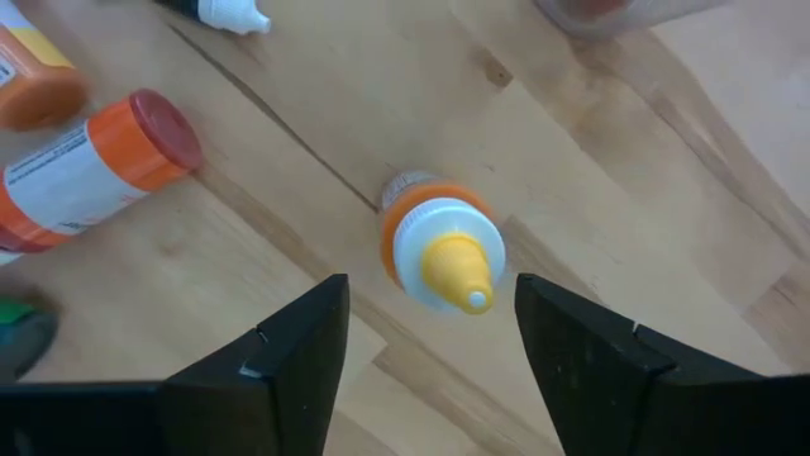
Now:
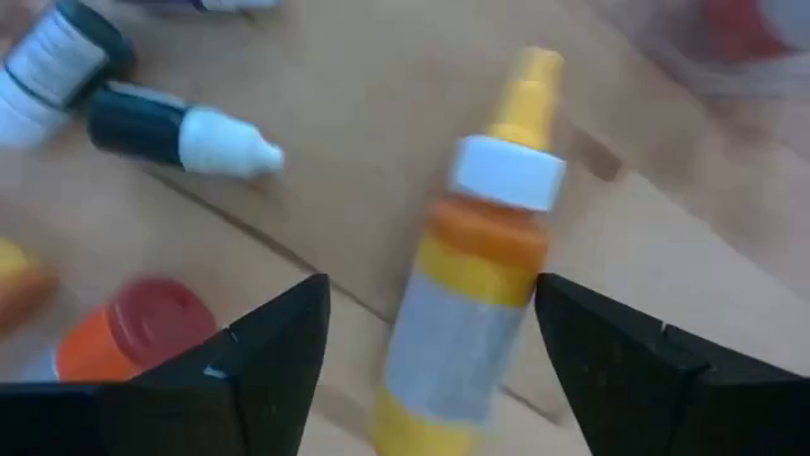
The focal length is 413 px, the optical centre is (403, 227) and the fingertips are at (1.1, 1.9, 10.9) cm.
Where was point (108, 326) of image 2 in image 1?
[131, 109]
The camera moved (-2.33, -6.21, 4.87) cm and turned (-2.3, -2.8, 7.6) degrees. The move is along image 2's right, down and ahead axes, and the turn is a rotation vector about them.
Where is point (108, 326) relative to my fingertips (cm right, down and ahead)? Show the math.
Match in image 1: (131, 109)
Lens distortion: small
Without the rotation = (131, 109) rotated by (2.3, 2.8, -7.6) degrees = (143, 130)
Parallax in y = 130 - 326 = -196 px
Pixels from centre = 130 - 227 = -97 px
Depth = (focal length × move down - pixels from centre × move ahead) / parallax = (413 × (-6.21) - (-97) × 4.87) / (-196) = (-2564.73 - (-472.39)) / (-196) = -2092.34 / (-196) = 10.7 cm
Right of the camera ≈ -7.8 cm
Down from the camera ≈ 2.6 cm
Offset = (right, down, depth) - fingertips = (-7.8, 2.6, 10.7) - (1.1, 1.9, 10.9) = (-8.9, 0.7, -0.2) cm
Would closing now pinch that exact spot? no
